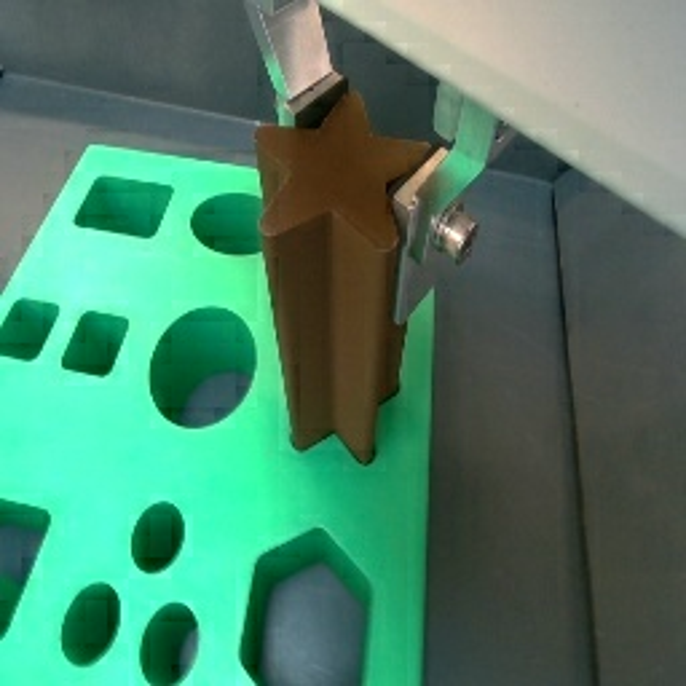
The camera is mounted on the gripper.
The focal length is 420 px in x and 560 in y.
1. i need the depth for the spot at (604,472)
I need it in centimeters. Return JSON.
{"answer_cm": 21.9}
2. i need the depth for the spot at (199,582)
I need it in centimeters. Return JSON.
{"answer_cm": 16.3}
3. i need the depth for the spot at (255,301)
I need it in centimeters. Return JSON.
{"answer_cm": 22.1}
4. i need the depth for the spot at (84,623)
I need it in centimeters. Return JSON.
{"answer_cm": 16.7}
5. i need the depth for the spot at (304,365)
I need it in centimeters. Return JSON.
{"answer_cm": 14.7}
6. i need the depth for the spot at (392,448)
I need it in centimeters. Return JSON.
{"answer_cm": 18.8}
